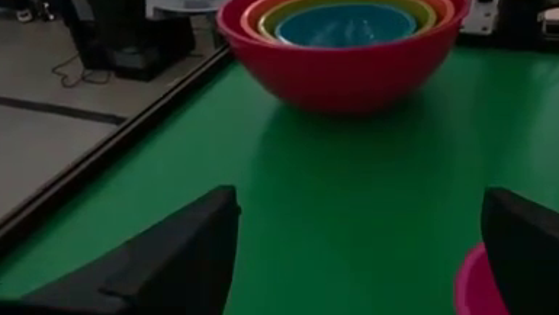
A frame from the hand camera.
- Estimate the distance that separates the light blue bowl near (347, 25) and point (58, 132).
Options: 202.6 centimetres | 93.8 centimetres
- 202.6 centimetres
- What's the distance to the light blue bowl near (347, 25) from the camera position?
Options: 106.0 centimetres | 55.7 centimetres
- 55.7 centimetres
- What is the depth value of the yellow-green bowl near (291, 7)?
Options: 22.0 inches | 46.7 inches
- 22.0 inches
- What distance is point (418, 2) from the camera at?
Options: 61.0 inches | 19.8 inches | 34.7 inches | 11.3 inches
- 19.8 inches
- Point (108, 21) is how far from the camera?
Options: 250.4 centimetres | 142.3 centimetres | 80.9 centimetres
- 250.4 centimetres
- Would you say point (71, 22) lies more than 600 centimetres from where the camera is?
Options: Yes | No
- No
